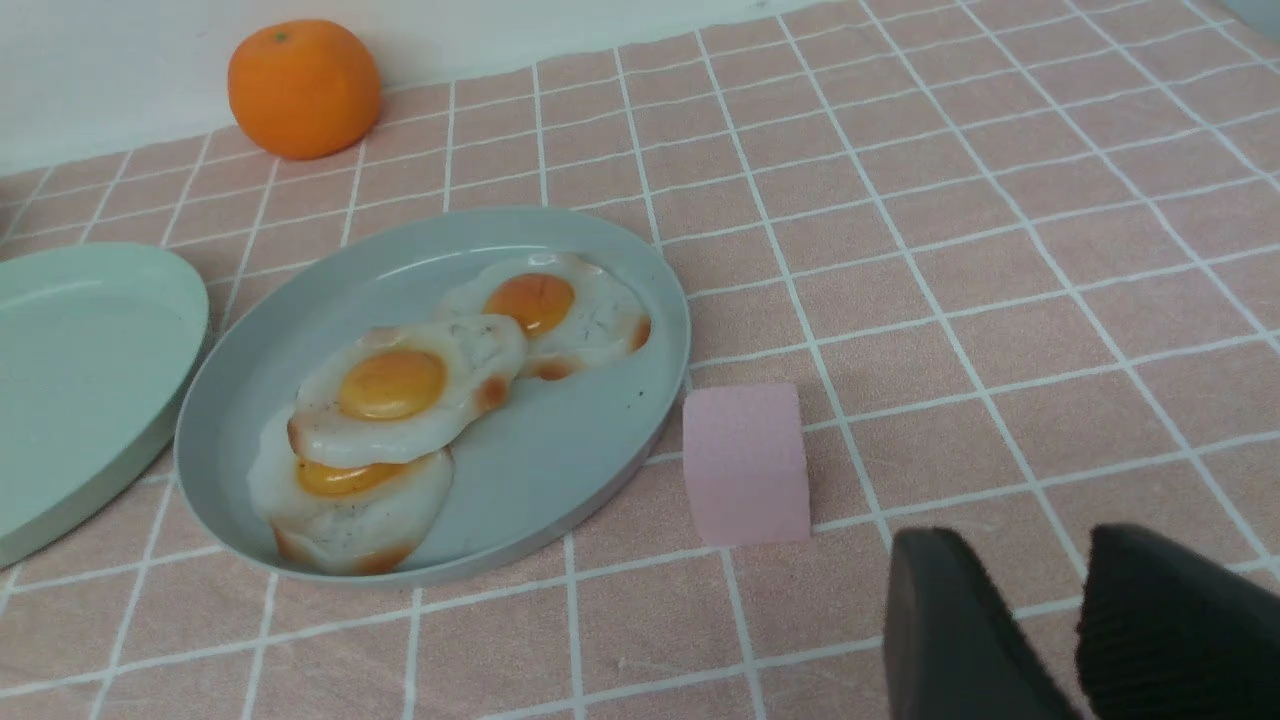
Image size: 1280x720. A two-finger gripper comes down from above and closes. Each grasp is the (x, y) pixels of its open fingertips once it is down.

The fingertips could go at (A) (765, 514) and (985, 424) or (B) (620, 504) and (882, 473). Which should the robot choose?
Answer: B

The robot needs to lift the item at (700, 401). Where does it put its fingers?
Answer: [[660, 495], [842, 480]]

